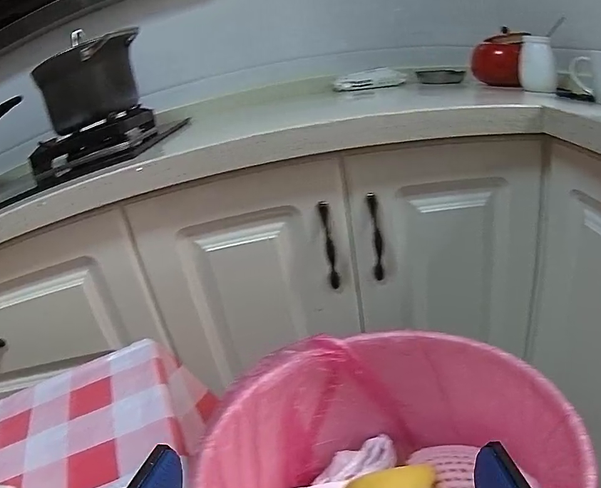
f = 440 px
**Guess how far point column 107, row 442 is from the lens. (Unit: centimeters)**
Approx. 36 centimeters

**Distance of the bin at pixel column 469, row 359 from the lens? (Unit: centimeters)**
Approx. 30 centimeters

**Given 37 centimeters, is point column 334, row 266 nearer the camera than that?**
No

